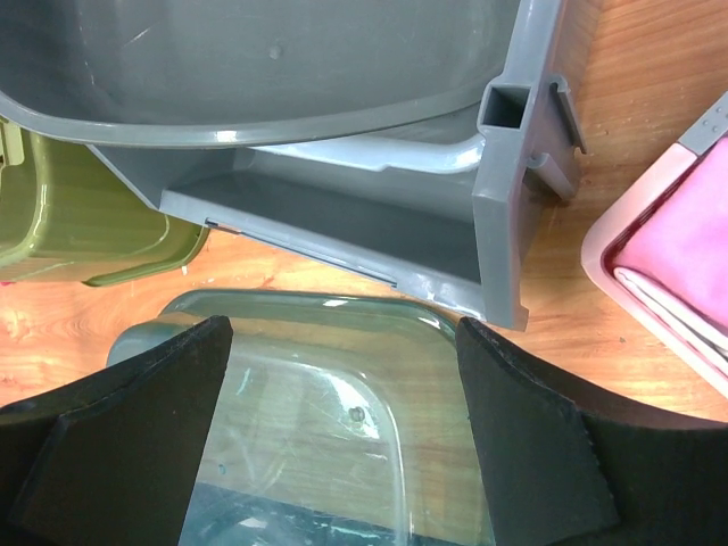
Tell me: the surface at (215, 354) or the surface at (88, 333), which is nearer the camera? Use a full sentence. From the camera's viewpoint, the closer of the surface at (215, 354) and the surface at (88, 333) is the surface at (215, 354).
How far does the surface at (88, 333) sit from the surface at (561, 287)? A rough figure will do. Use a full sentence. The vector from the surface at (561, 287) to the surface at (88, 333) has a length of 56cm.
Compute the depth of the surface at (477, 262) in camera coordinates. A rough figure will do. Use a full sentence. Along the camera's viewing axis, the surface at (477, 262) is 25cm out.
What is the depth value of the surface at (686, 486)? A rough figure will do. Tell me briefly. The camera depth at the surface at (686, 486) is 5cm.
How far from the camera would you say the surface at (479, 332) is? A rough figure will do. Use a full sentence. From where the picture was taken, the surface at (479, 332) is about 13cm away.
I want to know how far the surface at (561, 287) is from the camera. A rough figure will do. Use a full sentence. The range from the camera to the surface at (561, 287) is 29cm.
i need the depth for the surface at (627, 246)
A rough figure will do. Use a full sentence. The camera sees the surface at (627, 246) at a depth of 20cm.
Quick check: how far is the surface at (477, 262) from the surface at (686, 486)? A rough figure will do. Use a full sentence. The Euclidean distance from the surface at (477, 262) to the surface at (686, 486) measures 20cm.
